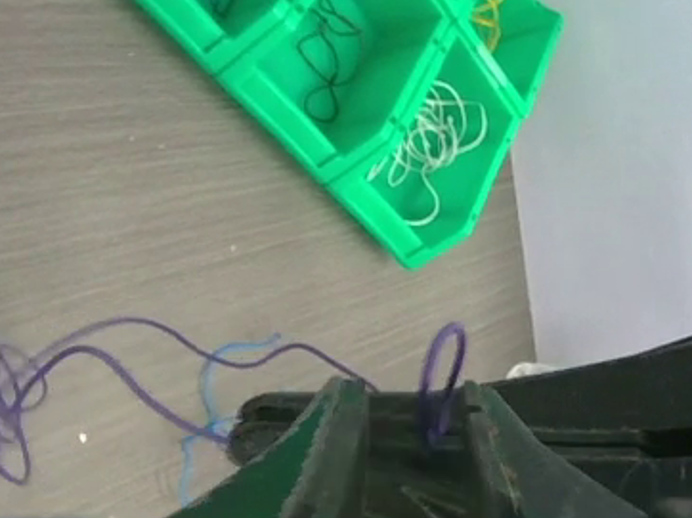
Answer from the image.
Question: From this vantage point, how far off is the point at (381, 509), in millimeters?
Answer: 174 millimeters.

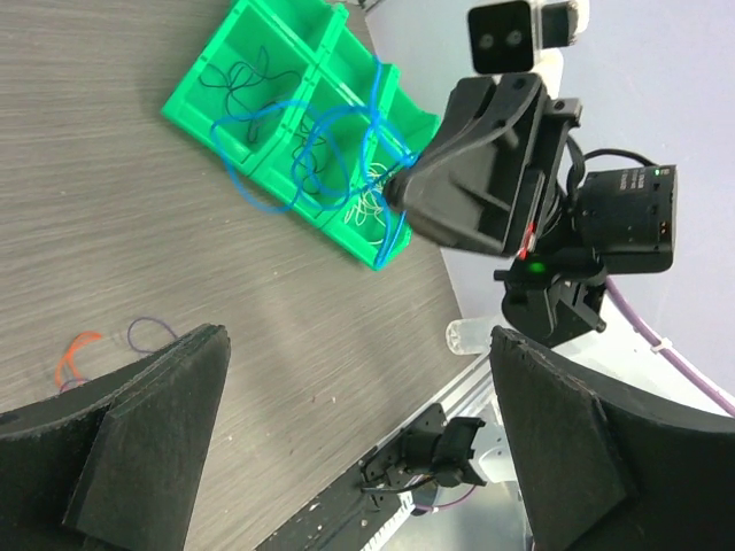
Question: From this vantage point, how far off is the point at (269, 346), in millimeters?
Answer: 574 millimeters.

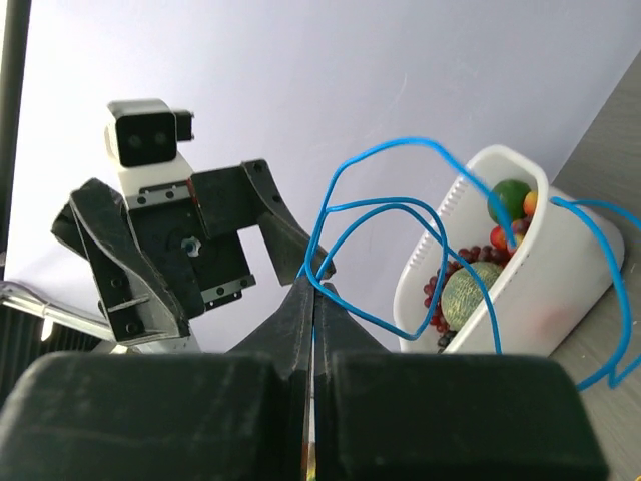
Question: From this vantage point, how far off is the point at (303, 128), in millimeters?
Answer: 716 millimeters.

